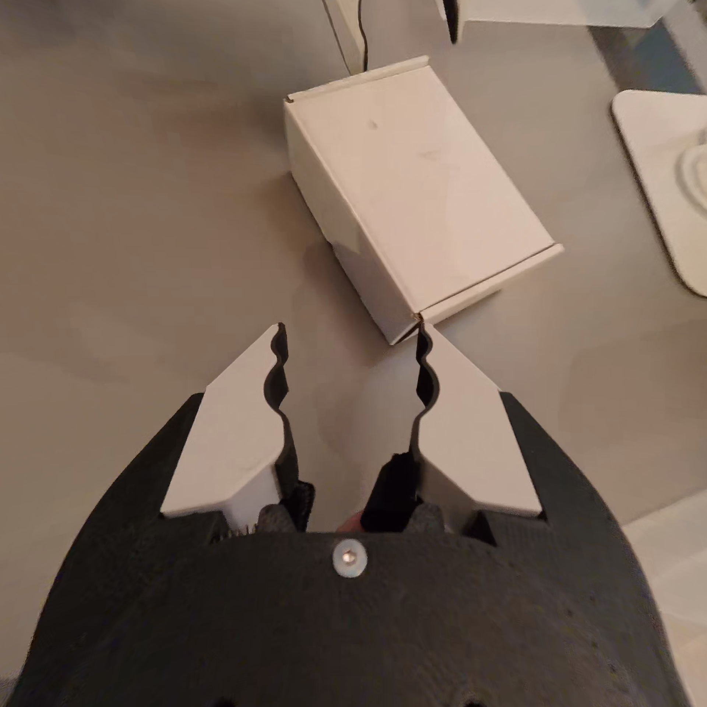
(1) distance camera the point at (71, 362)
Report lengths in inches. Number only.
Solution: 6.7
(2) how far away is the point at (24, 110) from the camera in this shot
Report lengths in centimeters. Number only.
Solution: 20.1
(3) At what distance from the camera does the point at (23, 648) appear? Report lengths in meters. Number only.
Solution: 0.139
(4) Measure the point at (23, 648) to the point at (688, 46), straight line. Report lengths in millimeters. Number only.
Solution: 766
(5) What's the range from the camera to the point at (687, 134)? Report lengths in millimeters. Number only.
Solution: 301
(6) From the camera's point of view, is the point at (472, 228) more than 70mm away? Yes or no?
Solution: yes
